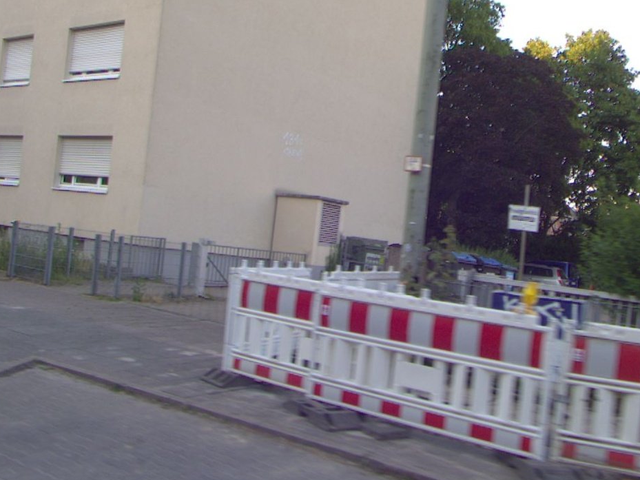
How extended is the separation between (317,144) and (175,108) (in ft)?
17.5

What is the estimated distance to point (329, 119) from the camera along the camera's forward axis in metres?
21.4

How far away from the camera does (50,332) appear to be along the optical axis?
8.79m

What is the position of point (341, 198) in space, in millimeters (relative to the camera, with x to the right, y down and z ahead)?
(743, -1279, 22139)

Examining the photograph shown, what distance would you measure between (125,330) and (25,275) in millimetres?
5951

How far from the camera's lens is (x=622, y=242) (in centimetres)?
885

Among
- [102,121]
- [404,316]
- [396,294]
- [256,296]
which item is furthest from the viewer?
[102,121]

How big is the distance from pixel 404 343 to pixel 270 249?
14.7 metres

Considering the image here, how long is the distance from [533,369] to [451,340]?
0.68 meters

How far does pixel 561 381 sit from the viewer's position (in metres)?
7.58

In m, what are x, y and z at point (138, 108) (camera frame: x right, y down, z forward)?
(-4.30, -3.01, 16.83)

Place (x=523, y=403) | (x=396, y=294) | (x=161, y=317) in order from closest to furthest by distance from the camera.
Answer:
(x=523, y=403), (x=396, y=294), (x=161, y=317)

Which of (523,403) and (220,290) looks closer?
(523,403)

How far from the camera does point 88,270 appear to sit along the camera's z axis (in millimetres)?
15739

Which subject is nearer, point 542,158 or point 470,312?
point 470,312

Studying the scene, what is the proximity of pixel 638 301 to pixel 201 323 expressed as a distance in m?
6.52

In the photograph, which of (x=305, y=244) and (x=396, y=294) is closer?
(x=396, y=294)

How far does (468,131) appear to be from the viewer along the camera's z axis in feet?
81.5

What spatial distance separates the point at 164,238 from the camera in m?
17.0

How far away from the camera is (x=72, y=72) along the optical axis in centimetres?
1899

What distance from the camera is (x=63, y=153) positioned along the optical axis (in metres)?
19.0

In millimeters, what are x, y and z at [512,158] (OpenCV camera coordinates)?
(7184, -2938, 24862)

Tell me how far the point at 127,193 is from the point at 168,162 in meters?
1.22
